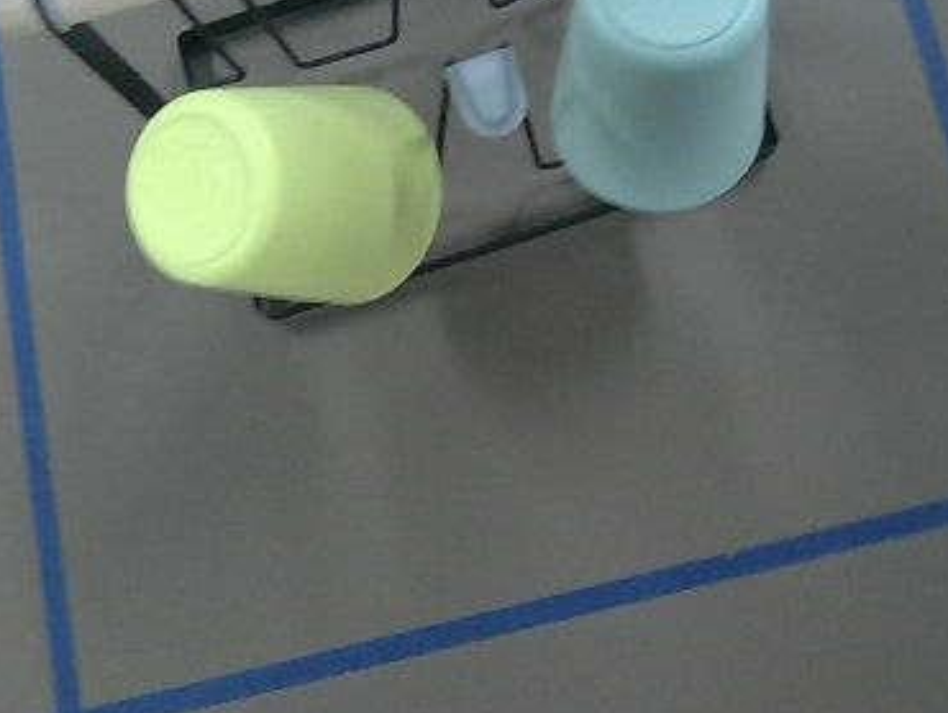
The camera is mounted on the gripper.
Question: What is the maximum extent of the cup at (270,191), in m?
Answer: 0.104

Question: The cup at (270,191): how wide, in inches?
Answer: 2.6

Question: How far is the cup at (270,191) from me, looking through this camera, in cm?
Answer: 34.7

